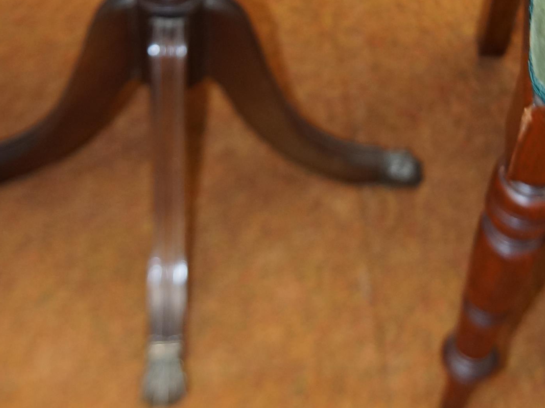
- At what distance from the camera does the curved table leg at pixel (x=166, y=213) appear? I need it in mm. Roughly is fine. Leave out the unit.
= 962
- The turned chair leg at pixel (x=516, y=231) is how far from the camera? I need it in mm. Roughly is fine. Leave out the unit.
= 794
